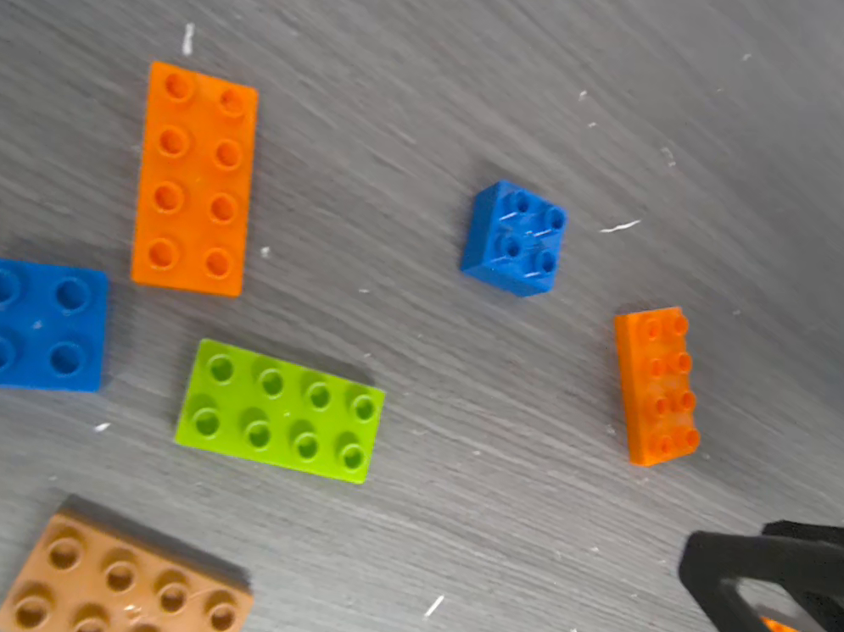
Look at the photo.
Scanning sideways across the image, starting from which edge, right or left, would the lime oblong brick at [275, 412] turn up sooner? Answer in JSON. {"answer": "left"}
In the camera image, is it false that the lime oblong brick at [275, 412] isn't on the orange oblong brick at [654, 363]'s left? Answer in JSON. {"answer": "yes"}
